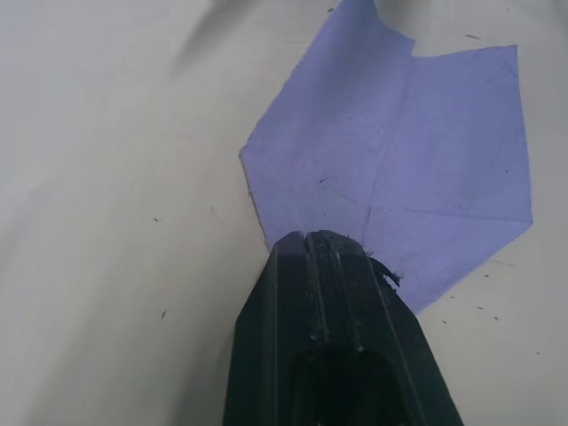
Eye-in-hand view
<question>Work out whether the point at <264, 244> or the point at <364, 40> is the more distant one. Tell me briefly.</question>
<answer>The point at <364, 40>, I'd say.</answer>
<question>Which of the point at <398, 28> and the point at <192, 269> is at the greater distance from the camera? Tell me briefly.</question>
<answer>The farther one is the point at <398, 28>.</answer>
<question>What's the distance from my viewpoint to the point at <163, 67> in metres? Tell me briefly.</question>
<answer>I'd estimate 0.124 metres.</answer>
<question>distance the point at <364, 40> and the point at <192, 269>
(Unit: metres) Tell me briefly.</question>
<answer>0.099 metres or so.</answer>
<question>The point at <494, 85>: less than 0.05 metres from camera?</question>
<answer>no</answer>
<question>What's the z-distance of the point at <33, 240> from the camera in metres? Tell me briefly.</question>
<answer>It's roughly 0.096 metres from the lens.</answer>
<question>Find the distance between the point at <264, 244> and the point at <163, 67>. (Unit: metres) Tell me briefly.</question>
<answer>0.076 metres or so.</answer>
